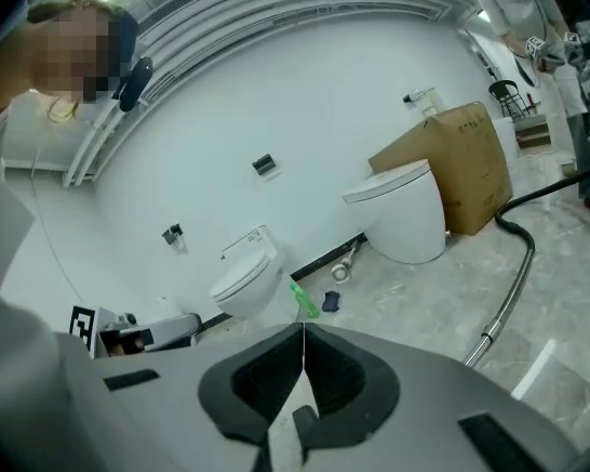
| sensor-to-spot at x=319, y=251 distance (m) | 1.5 |
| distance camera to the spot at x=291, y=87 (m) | 1.3 |
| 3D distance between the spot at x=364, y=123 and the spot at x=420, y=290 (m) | 1.5 |
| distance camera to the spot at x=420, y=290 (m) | 0.6 |
